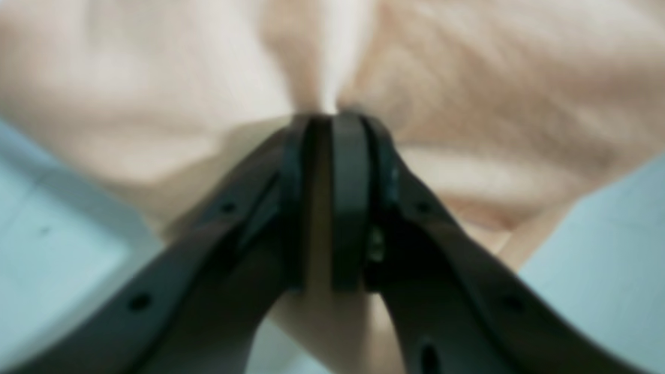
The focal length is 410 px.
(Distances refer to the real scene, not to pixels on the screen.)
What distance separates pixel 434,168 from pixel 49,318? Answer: roughly 4.4 inches
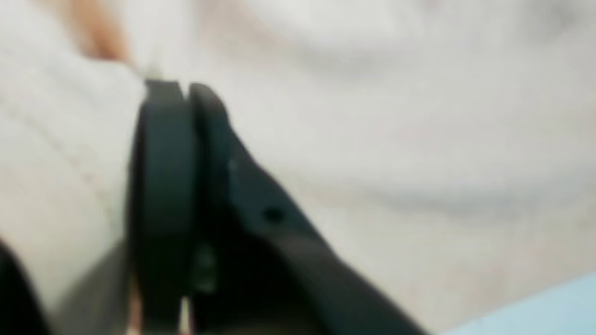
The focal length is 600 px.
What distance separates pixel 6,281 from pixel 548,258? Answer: roughly 5.7 inches
